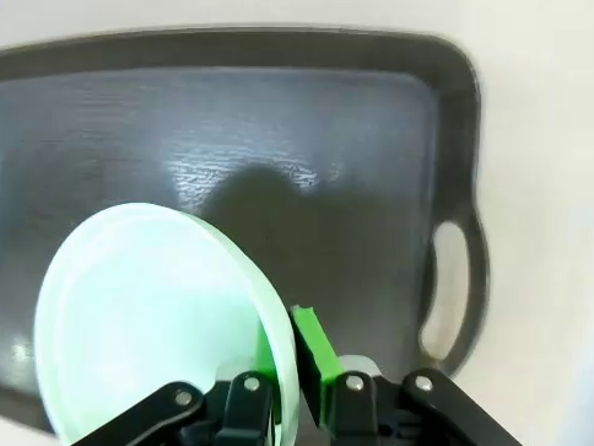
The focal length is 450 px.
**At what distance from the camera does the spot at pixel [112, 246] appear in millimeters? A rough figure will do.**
164 millimetres

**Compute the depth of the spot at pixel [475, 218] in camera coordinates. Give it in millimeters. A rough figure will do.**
227 millimetres

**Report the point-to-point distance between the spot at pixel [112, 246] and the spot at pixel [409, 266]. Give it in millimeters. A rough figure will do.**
172 millimetres

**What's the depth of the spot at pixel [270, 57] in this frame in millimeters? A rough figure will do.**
236 millimetres

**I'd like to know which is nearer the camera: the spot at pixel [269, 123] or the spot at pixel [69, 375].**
the spot at pixel [69, 375]

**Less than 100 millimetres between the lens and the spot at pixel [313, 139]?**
no

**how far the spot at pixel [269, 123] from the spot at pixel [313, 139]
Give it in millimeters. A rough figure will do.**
27 millimetres

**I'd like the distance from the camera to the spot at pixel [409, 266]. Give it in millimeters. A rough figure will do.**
263 millimetres

